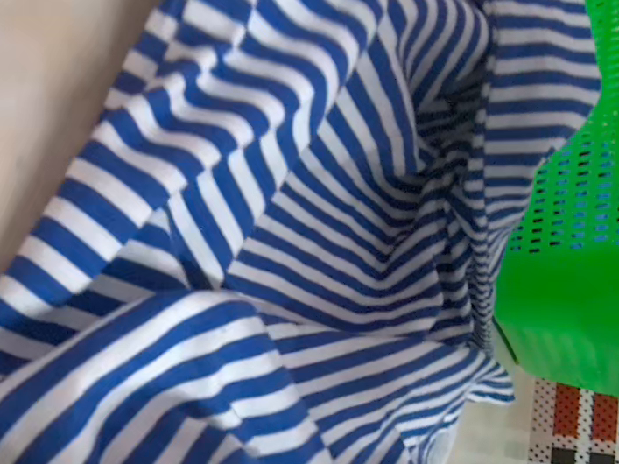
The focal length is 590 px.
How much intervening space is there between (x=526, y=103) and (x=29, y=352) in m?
0.227

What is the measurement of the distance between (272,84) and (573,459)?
2.390 ft

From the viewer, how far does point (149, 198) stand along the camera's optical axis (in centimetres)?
12.9

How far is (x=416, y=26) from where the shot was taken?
9.58 inches

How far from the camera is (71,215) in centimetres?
12.0

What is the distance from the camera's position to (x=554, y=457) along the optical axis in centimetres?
77.1

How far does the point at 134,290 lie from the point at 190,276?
18 mm

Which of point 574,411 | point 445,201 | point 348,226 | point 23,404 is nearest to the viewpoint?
point 23,404

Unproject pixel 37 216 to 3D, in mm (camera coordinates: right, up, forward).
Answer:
(-59, 4, 122)

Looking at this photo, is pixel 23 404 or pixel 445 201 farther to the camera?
pixel 445 201

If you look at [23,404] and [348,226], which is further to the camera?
[348,226]

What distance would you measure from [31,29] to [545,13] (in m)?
0.215

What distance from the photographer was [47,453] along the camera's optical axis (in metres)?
0.103

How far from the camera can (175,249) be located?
14.4cm

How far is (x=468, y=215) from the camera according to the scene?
0.288 m

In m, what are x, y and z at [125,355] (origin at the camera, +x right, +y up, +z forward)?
(-0.038, -0.024, 0.118)

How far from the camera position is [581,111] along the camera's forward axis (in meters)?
0.295

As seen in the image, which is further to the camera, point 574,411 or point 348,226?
point 574,411

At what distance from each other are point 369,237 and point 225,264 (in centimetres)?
11.0

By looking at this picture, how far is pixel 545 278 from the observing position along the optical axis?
49.3 centimetres

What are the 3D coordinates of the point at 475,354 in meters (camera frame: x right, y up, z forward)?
(0.072, -0.056, 0.312)

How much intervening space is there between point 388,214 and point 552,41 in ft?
0.274

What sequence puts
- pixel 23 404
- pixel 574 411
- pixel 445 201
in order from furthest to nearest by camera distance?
pixel 574 411, pixel 445 201, pixel 23 404
